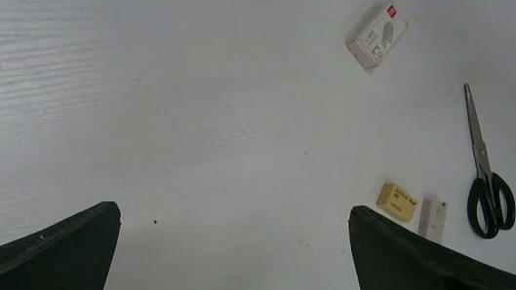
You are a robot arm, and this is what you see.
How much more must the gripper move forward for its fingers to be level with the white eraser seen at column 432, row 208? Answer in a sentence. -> Ignoring sideways offset, the white eraser seen at column 432, row 208 is ahead of the fingertips along the gripper's pointing direction by 4.3in.
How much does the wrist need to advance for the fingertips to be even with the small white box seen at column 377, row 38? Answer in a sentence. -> Ignoring sideways offset, the small white box seen at column 377, row 38 is ahead of the fingertips along the gripper's pointing direction by 7.9in.
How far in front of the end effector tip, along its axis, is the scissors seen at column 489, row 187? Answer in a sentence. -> The fingertips would come level with the scissors seen at column 489, row 187 after a forward move of 5.8in.
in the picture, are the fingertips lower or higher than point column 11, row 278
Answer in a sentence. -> In the picture, the fingertips appear higher than point column 11, row 278.
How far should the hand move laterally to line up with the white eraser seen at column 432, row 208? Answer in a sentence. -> For the fingers to line up with the white eraser seen at column 432, row 208, the hand should shift 6.9in right.
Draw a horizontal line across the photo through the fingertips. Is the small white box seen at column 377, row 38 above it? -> Yes.
